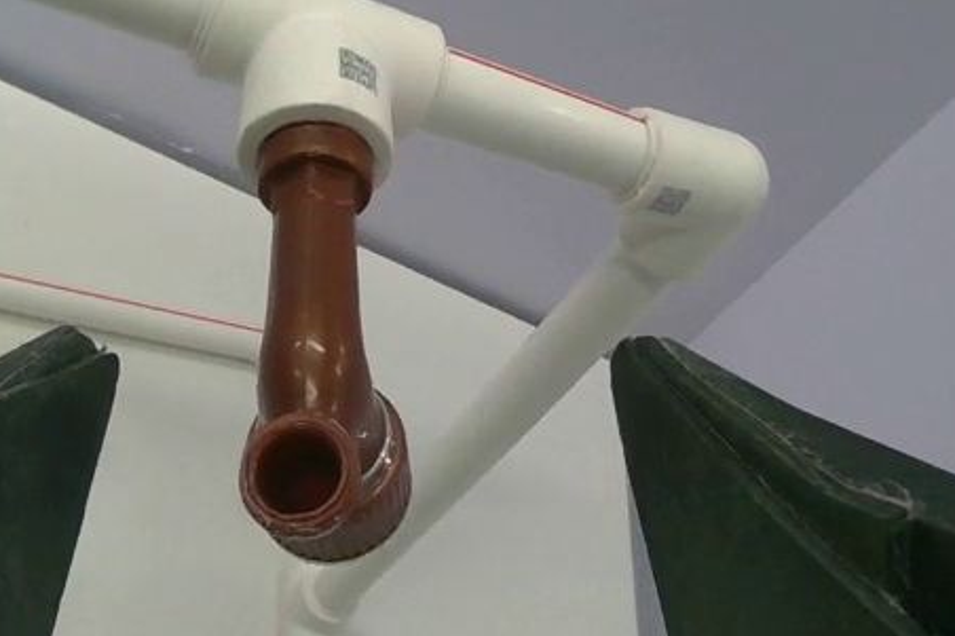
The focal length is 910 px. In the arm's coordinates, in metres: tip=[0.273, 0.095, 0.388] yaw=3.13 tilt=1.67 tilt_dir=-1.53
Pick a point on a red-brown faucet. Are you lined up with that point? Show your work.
Red-brown faucet: at (324, 465)
Going straight down, the gripper lands at: (309, 408)
Gap right in the picture ≈ 0.003 m
Gap up in the picture ≈ -0.011 m
Picture right, in the arm's axes = (cos(yaw), sin(yaw)) = (cos(3.13), sin(3.13)) = (-1.000, 0.012)
Picture up, in the arm's axes = (-sin(yaw), cos(yaw)) = (-0.012, -1.000)
Move = gap right × picture right + gap up × picture up = 0.003 × (-1.000, 0.012) + (-0.011) × (-0.012, -1.000) = (-0.003, 0.011) m
Goal = tip + move = (0.273, 0.095) + (-0.003, 0.011) = (0.270, 0.106) m
Distance to move = √((-0.003)² + 0.011²) = 0.011 m
Lined up (within 0.02 m)? 0.011 < 0.02, so yes
